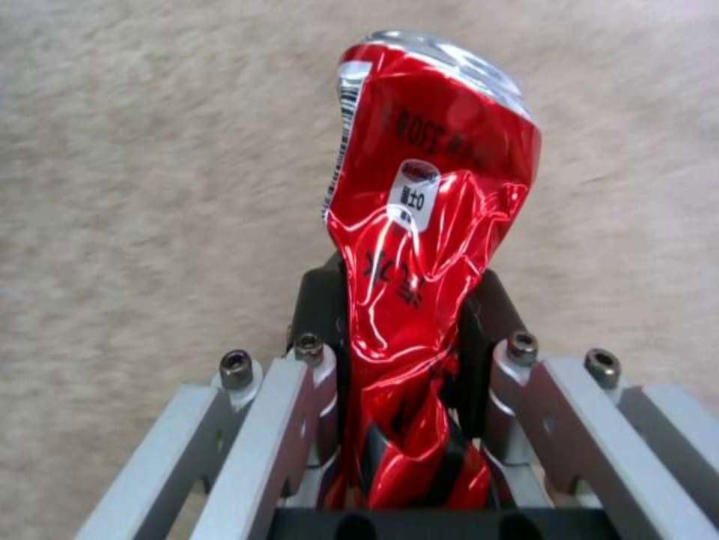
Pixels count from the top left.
how far is it the surface at [72, 29] to the crushed can @ [423, 248]
Give it in meters. Reply in plain English.
A straight line from the surface at [72, 29] to the crushed can @ [423, 248] would be 0.322 meters long.
Depth check: which is nearer the camera, the surface at [72, 29] or the crushed can @ [423, 248]? Reply in plain English.
Between the surface at [72, 29] and the crushed can @ [423, 248], the one more in the foreground is the crushed can @ [423, 248].
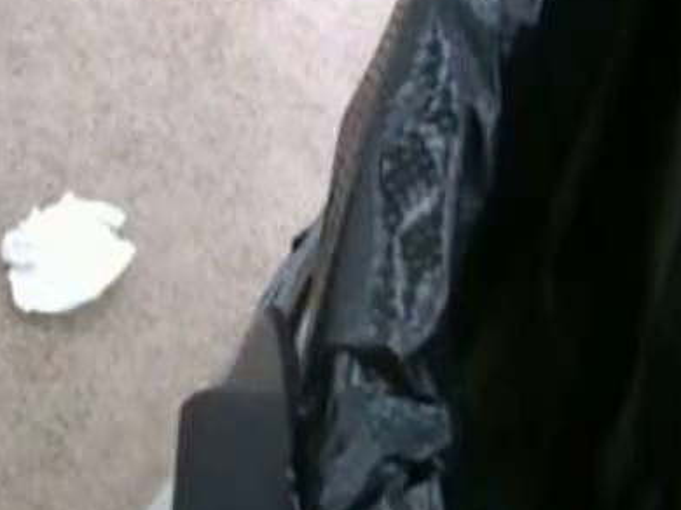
how far is it the surface at [41, 287] to the surface at [192, 187]
Give it in meters. Reply in plain English.
A straight line from the surface at [41, 287] to the surface at [192, 187] would be 0.195 meters long.
Depth check: which is nearer the camera, the surface at [61, 248] or the surface at [192, 187]? Reply in plain English.
Between the surface at [61, 248] and the surface at [192, 187], the one more in the foreground is the surface at [61, 248].
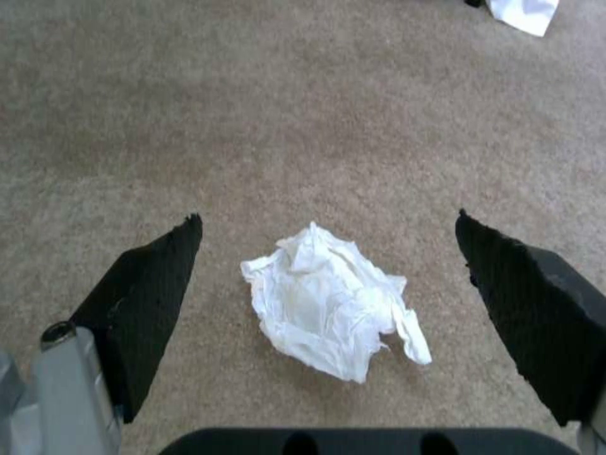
how far is it the white tissue @ [329, 303] to the surface at [26, 287]
Give it in meters. Reply in plain English.
A straight line from the white tissue @ [329, 303] to the surface at [26, 287] would be 0.204 meters long.
Depth check: which is nearer the camera, the white tissue @ [329, 303] or the surface at [252, 151]? Reply in plain English.
Between the white tissue @ [329, 303] and the surface at [252, 151], the one more in the foreground is the white tissue @ [329, 303].
